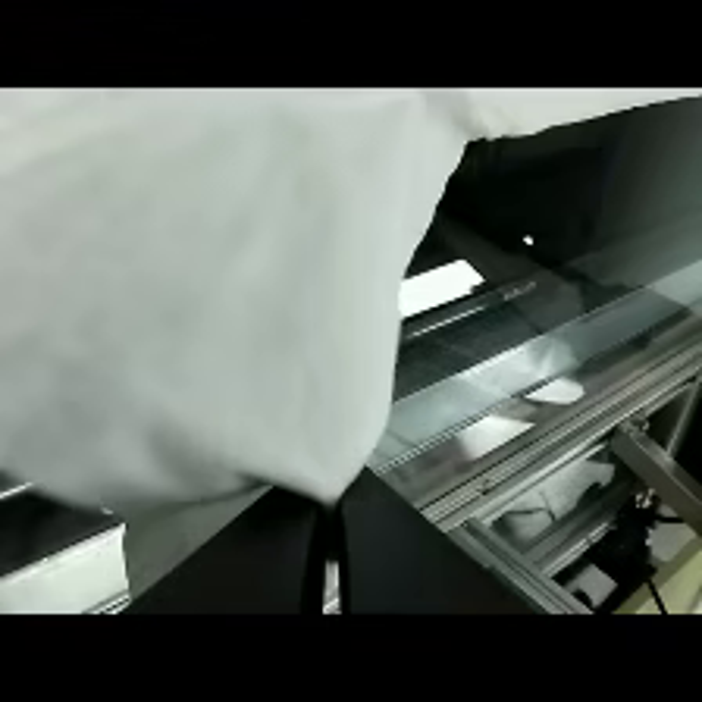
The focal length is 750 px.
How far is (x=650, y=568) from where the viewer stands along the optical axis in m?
0.773

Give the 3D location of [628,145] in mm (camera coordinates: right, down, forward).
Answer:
(147, -106, 366)

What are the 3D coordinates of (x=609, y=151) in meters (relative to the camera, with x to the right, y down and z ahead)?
(0.134, -0.100, 0.358)

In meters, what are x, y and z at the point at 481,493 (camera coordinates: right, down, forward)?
(0.092, 0.079, 0.451)

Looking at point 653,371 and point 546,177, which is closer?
point 546,177

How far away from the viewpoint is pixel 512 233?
1.121ft

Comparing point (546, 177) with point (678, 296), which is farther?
point (678, 296)

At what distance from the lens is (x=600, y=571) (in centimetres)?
69.9

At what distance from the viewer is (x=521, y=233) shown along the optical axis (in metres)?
0.347

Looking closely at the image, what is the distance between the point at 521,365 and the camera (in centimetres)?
41.0

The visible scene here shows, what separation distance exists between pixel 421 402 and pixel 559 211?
11.2 cm

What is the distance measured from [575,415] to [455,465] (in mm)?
117

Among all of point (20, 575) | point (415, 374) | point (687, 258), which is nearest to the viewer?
point (20, 575)

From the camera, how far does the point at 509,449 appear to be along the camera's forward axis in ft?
1.523

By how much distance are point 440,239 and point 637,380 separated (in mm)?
302

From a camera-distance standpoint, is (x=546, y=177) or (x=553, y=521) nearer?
(x=546, y=177)

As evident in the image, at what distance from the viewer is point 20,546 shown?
0.804 ft

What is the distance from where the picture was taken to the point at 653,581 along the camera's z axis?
2.555 ft

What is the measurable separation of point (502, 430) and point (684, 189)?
0.572 ft

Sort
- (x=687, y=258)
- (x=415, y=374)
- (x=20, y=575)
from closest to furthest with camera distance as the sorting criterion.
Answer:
(x=20, y=575)
(x=415, y=374)
(x=687, y=258)

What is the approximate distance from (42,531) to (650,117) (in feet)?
1.070

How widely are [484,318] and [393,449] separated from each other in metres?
0.077

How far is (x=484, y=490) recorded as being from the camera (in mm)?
453
